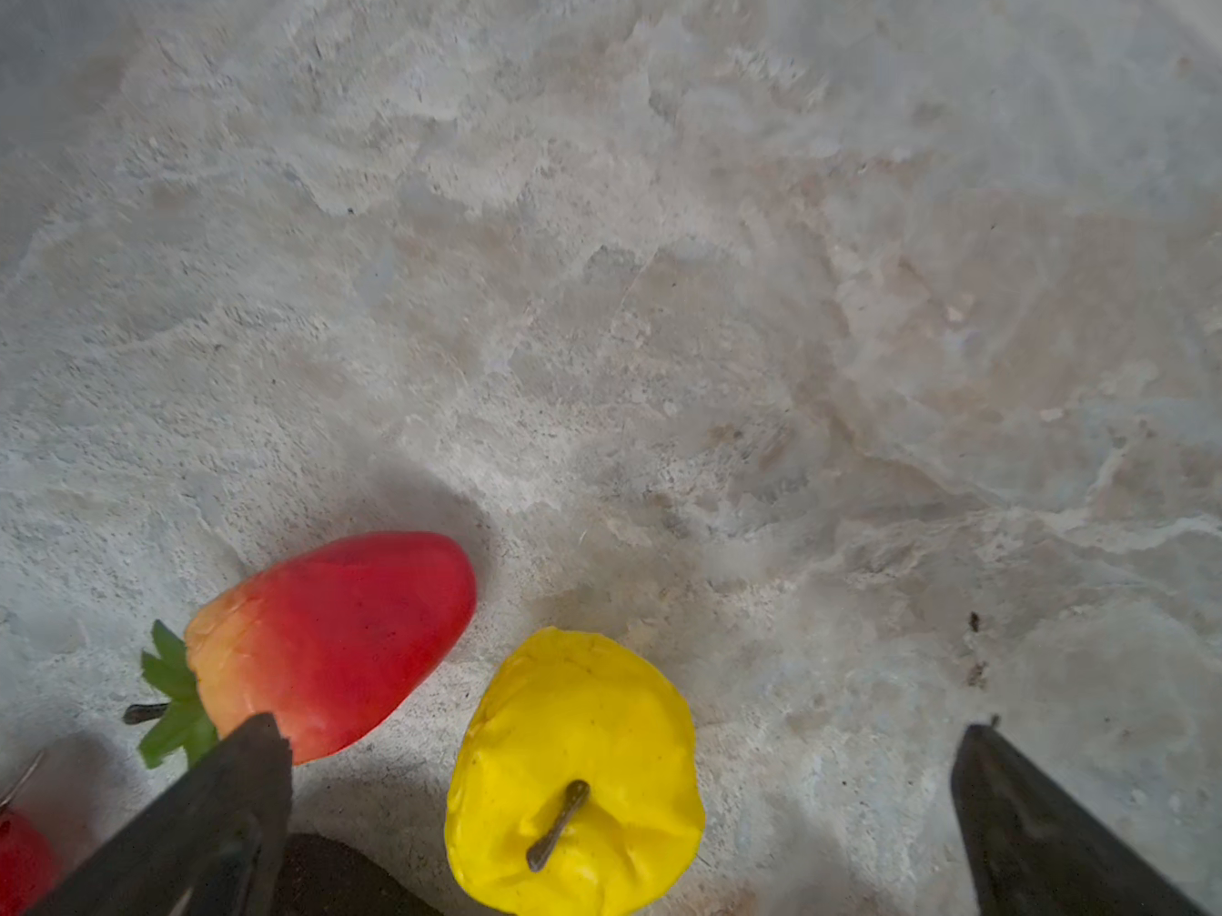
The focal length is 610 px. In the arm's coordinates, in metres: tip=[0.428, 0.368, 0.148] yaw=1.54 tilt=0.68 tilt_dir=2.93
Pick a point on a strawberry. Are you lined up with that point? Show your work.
Strawberry: at (321, 640)
Going straight down, the gripper lands at: (597, 633)
Offset right in the picture ~ -0.078 m
Offset up in the picture ~ 0.002 m
Picture right, in the arm's axes = (cos(yaw), sin(yaw)) = (cos(1.54), sin(1.54)) = (0.031, 1.000)
Picture up, in the arm's axes = (-sin(yaw), cos(yaw)) = (-1.000, 0.031)
Move = offset right * picture right + offset up * picture up = -0.078 * (0.031, 1.000) + 0.002 * (-1.000, 0.031) = (-0.004, -0.078) m
Goal = tip + move = (0.428, 0.368) + (-0.004, -0.078) = (0.424, 0.290) m
Distance to move = sqrt((-0.004)**2 + (-0.078)**2) = 0.078 m
Lined up (within 0.02 m)? 0.078 >= 0.02, so no
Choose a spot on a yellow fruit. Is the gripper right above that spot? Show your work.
Yellow fruit: at (582, 713)
Going straight down, the gripper lands at: (597, 633)
Offset right in the picture ~ -0.005 m
Offset up in the picture ~ -0.017 m
Picture right, in the arm's axes = (cos(yaw), sin(yaw)) = (cos(1.54), sin(1.54)) = (0.031, 1.000)
Picture up, in the arm's axes = (-sin(yaw), cos(yaw)) = (-1.000, 0.031)
Move = offset right * picture right + offset up * picture up = -0.005 * (0.031, 1.000) + (-0.017) * (-1.000, 0.031) = (0.017, -0.006) m
Goal = tip + move = (0.428, 0.368) + (0.017, -0.006) = (0.445, 0.362) m
Distance to move = sqrt(0.017**2 + (-0.006)**2) = 0.018 m
Lined up (within 0.02 m)? 0.018 < 0.02, so yes
